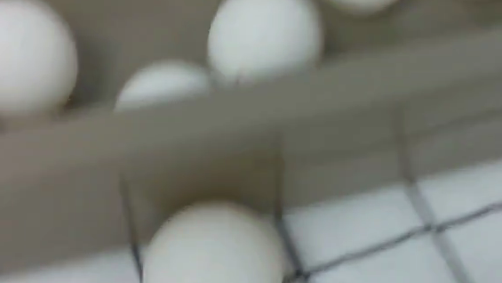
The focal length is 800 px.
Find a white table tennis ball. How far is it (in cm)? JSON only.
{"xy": [214, 252], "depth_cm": 22.4}
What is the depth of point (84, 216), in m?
0.22
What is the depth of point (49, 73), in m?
0.26
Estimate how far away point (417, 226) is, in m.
0.27
